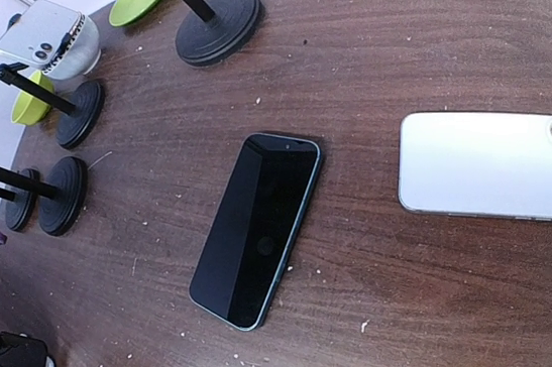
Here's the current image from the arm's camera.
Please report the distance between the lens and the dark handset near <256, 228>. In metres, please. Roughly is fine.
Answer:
Depth: 0.25 metres.
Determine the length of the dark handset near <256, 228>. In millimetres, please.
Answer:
I'd say 147 millimetres.
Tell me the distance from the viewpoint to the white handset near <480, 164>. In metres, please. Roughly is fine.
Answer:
The white handset near <480, 164> sits about 0.18 metres away.
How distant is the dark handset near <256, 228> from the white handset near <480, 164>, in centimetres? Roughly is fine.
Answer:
I get 16 centimetres.
